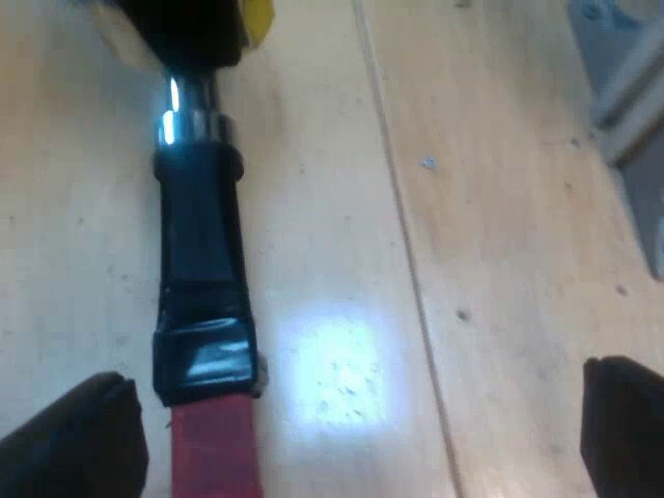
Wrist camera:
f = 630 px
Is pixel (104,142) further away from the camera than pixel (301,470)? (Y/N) Y
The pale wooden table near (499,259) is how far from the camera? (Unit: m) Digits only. 0.272
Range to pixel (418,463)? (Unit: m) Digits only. 0.249
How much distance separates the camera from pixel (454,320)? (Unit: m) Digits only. 0.264
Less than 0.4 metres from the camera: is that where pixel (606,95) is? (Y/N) Y
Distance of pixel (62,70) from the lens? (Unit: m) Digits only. 0.294
